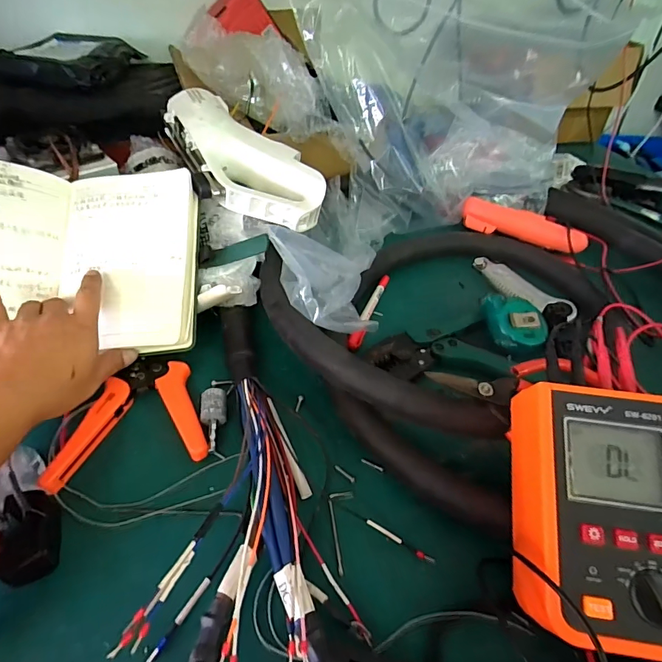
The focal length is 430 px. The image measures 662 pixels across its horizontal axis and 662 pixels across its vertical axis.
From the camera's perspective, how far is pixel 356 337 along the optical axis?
0.483 metres

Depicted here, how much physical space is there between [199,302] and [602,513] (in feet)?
1.281

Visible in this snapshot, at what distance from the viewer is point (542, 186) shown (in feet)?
2.074

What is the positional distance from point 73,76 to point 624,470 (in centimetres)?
75.2

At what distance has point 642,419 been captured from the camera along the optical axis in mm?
291

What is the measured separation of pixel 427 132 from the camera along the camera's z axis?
0.583 metres

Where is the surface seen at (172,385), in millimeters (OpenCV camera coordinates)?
(-154, 53, 413)

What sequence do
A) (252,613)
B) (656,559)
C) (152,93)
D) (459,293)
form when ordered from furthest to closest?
(152,93) → (459,293) → (252,613) → (656,559)

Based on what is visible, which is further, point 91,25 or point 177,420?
point 91,25

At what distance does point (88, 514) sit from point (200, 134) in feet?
1.343

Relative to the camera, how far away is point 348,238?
0.602m

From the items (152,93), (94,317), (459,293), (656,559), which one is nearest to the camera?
(656,559)

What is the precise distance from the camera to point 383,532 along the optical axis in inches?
13.22

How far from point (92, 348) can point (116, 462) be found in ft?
0.334

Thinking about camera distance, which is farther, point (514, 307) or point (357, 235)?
point (357, 235)

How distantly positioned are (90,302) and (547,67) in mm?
560

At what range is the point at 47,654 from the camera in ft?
0.924

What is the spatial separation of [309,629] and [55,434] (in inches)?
10.92

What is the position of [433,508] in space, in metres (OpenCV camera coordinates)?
(0.084, 0.146, 0.350)

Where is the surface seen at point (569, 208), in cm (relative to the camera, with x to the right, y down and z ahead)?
(38.9, -20.1, 69.6)

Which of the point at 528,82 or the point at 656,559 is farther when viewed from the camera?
the point at 528,82

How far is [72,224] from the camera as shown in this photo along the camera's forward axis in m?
0.472

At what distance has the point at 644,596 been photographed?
0.829 feet
